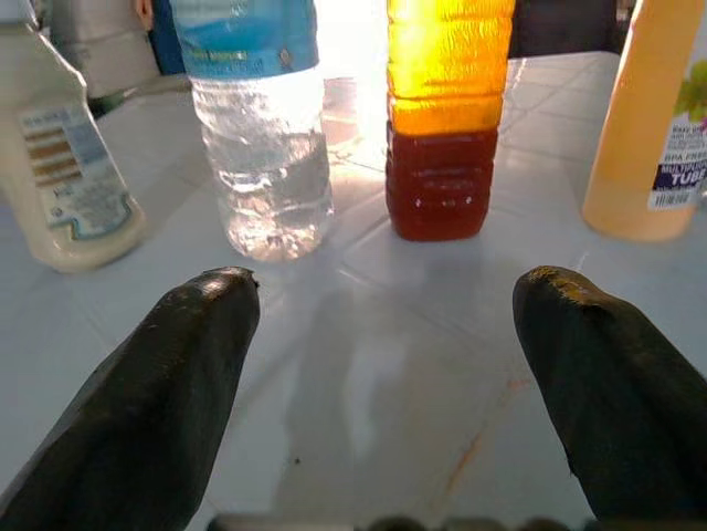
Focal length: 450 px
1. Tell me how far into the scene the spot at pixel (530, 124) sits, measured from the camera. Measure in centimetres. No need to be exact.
Roughly 42 centimetres.
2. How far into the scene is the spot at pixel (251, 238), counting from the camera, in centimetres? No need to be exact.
Looks like 24 centimetres.
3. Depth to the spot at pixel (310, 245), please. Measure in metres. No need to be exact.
Around 0.25 metres.
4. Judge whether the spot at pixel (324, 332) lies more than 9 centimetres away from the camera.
Yes
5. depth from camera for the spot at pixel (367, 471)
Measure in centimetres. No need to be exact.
Close to 15 centimetres.
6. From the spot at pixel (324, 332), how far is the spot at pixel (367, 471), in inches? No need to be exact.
The distance is about 3 inches.
